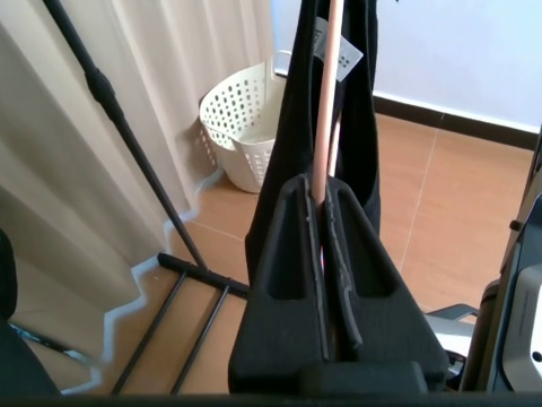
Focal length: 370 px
Input: is the point at (497, 366) further away than 22 in from cam
Output: No.
Input: what is distance of the point at (239, 33) to the camera
Answer in inches. Round it.
Output: Around 51 in.
Input: How far back from the lens is the point at (121, 41), in inches? Round it.
Output: Around 35 in.
Input: Checking: how far is the point at (459, 221) from my camera right now, in inches? Round it.
Output: Around 52 in.
